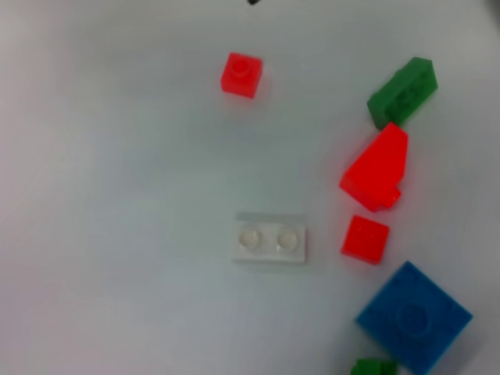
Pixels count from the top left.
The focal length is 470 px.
In reality, the tiny red square block at (367, 234) is 0.6in wide.
Measured end to end, the green block at (412, 85) is approximately 1.3in.
The estimated length of the white block at (262, 240) is 1.2in.
The real-world distance between the tiny red square block at (367, 234) and the blue block at (416, 320) is approximately 1.5in.
